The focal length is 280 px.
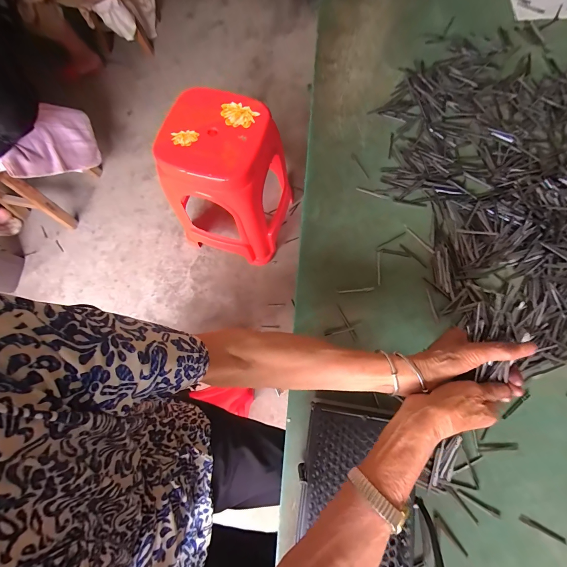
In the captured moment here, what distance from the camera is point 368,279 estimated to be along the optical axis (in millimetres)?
508

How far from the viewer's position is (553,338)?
0.47 m

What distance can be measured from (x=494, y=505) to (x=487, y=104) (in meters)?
0.76

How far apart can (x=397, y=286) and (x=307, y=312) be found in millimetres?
170

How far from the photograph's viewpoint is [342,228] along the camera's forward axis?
0.53 metres

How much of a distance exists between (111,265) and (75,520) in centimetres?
116.6

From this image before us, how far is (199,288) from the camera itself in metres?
1.12

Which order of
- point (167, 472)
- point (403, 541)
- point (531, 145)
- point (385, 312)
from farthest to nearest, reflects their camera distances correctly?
1. point (531, 145)
2. point (385, 312)
3. point (167, 472)
4. point (403, 541)

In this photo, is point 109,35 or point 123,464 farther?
point 109,35

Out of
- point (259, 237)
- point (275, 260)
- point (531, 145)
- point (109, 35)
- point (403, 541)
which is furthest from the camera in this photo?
point (109, 35)

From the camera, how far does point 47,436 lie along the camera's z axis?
6.94 inches

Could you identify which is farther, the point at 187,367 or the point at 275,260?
the point at 275,260

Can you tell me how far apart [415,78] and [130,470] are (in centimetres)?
86.9

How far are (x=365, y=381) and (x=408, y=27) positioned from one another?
0.80 metres

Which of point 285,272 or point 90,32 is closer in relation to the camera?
point 285,272

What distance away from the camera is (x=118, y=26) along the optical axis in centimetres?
122.2

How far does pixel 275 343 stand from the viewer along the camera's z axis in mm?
342

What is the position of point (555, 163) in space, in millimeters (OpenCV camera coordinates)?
(543, -239, 557)

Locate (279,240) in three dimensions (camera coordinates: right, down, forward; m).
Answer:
(-0.018, -0.180, 1.175)

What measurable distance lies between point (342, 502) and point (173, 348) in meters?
0.23

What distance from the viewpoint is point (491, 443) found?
0.44 metres

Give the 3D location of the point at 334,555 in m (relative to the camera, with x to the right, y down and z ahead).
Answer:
(0.047, 0.250, 0.256)

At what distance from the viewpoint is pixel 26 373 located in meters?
0.17
